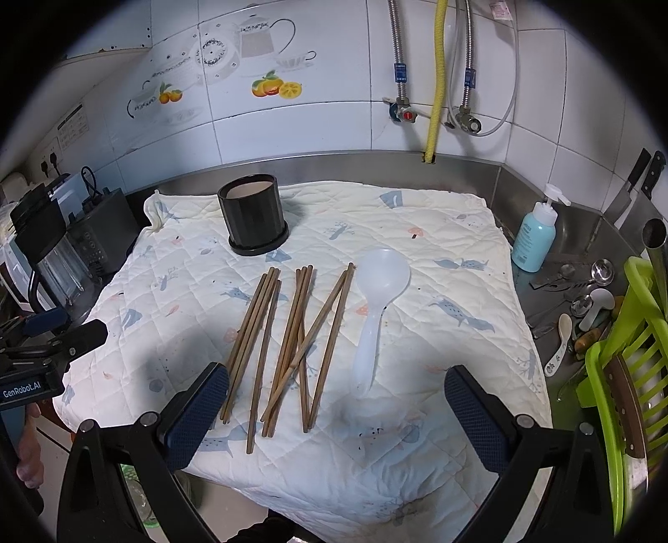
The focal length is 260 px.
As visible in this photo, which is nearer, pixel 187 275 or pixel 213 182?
pixel 187 275

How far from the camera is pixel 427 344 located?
0.283 metres

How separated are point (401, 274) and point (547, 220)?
0.909ft

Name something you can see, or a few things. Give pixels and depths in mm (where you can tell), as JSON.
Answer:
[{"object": "white plastic rice spoon", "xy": [376, 305], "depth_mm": 329}, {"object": "black ribbed holder", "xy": [253, 219], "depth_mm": 382}, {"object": "quilted cloth", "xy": [439, 259], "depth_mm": 386}, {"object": "blue soap bottle", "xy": [535, 238], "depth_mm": 329}, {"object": "green dish rack", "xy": [596, 376]}]

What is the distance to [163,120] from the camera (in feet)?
1.281

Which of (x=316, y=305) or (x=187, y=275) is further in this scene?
(x=187, y=275)

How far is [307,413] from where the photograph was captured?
0.231m

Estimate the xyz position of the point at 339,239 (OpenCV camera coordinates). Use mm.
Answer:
(7, -85, 438)

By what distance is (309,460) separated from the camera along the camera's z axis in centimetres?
20.1

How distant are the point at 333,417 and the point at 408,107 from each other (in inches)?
18.61

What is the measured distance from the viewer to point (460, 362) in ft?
0.859

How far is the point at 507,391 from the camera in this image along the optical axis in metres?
0.225

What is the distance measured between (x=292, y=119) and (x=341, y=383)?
0.481 m

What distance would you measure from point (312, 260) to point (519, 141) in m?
0.518

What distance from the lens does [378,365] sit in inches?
10.58

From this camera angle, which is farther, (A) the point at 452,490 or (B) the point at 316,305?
(B) the point at 316,305

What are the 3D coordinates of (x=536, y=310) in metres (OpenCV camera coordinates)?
(0.319, 0.034, 0.313)

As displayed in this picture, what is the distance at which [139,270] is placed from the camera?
423 millimetres
